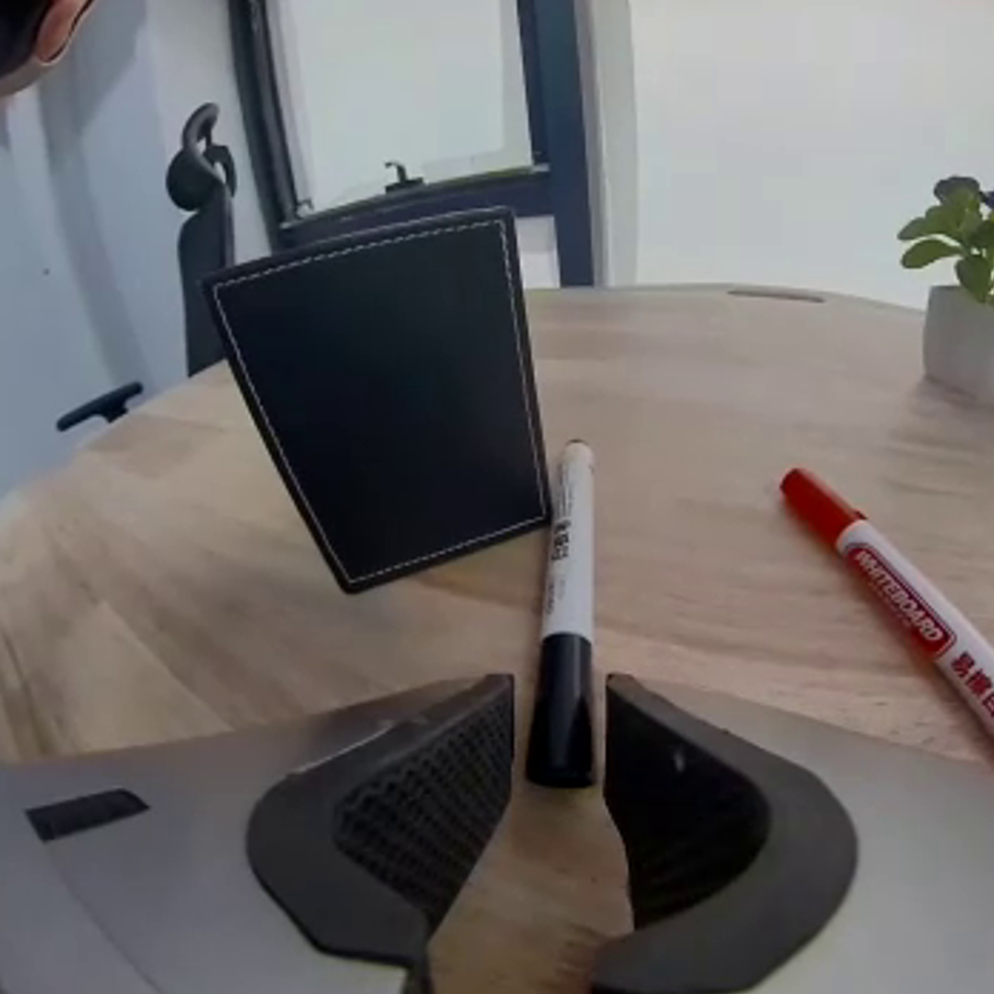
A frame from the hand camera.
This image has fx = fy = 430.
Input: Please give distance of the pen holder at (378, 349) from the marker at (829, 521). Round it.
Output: about 16 centimeters
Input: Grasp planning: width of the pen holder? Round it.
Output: about 8 centimeters
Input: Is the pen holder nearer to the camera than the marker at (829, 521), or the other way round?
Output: the pen holder
